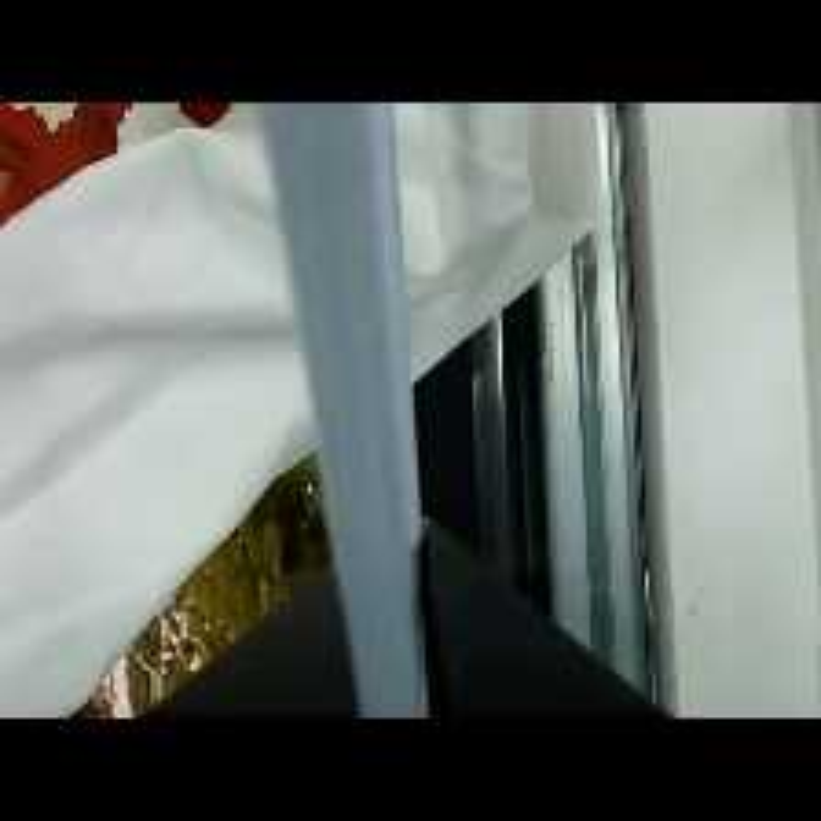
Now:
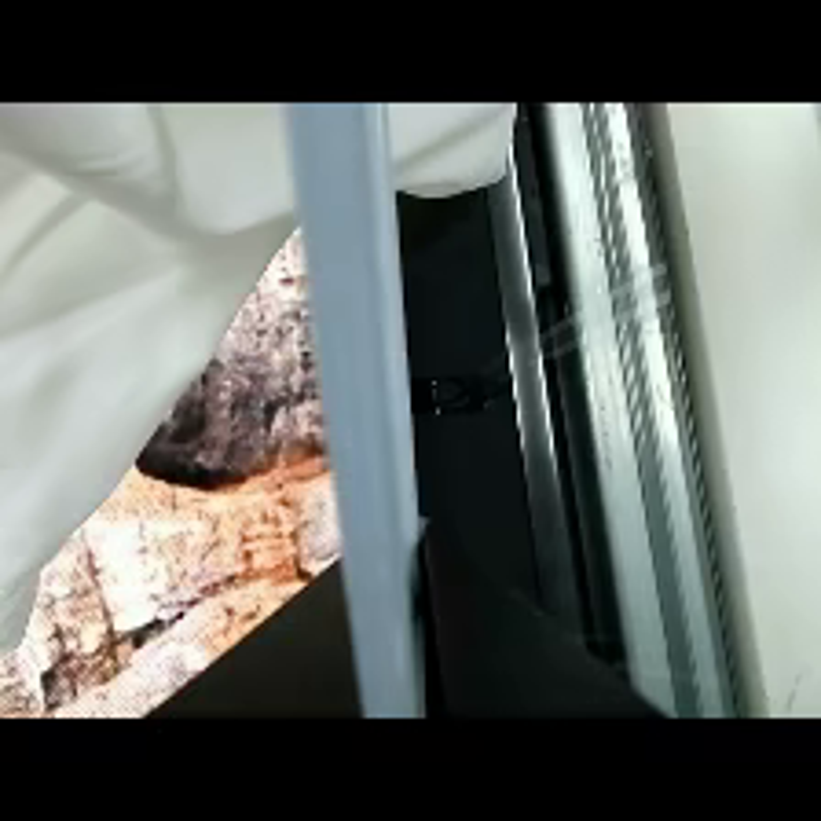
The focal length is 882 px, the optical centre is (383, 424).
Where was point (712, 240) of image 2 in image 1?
[677, 164]
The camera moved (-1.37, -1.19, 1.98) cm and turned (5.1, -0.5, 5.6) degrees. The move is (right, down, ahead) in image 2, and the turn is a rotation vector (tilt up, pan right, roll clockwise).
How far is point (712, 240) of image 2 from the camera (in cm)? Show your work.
In image 1: (677, 164)
Lens distortion: small
Corrected for the turn = (677, 164) rotated by (-5.1, 0.5, -5.6) degrees = (656, 220)
Disparity in x = 656 - 712 = -56 px
Pixels from centre = 656 - 383 = 273 px
Depth = (focal length * move right - pixels from centre * move ahead) / disparity = (882 * (-1.37) - 273 * 1.98) / (-56) = (-1208.34 - 540.54) / (-56) = -1748.88 / (-56) = 31.2 cm
